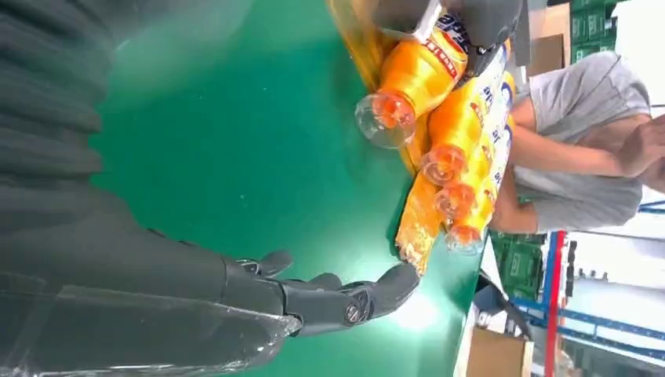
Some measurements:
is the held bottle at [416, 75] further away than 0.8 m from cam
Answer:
no
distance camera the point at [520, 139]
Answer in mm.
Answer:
759 mm
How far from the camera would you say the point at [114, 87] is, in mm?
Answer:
178 mm
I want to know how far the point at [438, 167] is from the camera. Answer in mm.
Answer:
489 mm
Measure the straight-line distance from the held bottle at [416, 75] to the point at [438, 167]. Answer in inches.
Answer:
6.6 in
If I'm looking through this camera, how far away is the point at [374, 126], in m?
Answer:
0.379 m
